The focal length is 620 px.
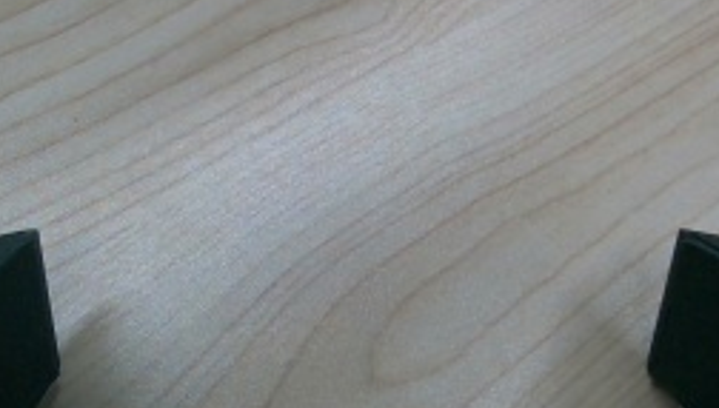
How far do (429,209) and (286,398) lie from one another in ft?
0.17

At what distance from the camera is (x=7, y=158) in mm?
136

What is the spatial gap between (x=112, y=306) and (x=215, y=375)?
2.7 cm

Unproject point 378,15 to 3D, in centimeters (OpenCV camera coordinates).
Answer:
(0.4, -4.8, 16.2)

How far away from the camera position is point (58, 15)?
0.501 feet

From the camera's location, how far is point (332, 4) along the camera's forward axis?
0.16 m

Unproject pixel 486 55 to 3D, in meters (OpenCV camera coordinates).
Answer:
(0.031, -0.037, 0.162)

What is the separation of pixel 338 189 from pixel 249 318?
3.6 cm

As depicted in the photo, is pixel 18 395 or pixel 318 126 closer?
pixel 18 395

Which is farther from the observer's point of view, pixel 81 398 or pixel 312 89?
pixel 312 89

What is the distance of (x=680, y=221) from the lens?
149mm

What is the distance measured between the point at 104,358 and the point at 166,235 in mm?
29

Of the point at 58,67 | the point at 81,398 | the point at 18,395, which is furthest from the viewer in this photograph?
the point at 58,67

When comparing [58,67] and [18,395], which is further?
[58,67]

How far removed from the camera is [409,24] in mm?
162

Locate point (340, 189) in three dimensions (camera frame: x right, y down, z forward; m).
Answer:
(-0.005, -0.003, 0.143)

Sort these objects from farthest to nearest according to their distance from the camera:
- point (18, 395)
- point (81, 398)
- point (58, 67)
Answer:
point (58, 67) → point (81, 398) → point (18, 395)

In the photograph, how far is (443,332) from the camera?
0.13 metres

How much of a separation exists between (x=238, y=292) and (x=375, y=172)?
42mm

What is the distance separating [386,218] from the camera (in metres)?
0.14

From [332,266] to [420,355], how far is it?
27 millimetres

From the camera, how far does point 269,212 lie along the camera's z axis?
0.455ft

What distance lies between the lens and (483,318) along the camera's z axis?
13.4 centimetres
